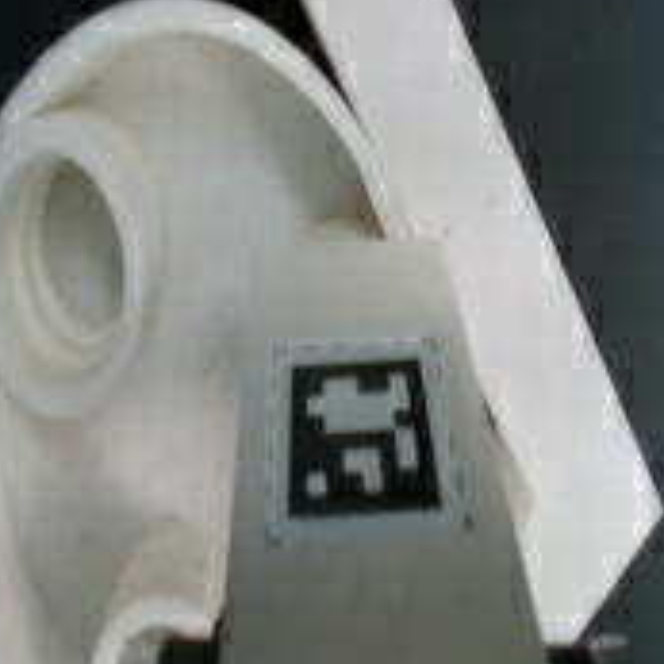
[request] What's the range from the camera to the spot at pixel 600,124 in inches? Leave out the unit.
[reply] 5.8
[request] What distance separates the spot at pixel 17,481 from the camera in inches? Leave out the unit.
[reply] 5.8
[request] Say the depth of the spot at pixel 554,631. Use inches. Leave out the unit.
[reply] 5.1
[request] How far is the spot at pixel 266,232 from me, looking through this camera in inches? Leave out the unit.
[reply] 5.7
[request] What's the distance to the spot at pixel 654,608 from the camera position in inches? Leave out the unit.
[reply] 6.5
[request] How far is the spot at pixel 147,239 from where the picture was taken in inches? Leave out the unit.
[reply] 5.1
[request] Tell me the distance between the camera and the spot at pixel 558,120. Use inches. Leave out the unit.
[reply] 5.8
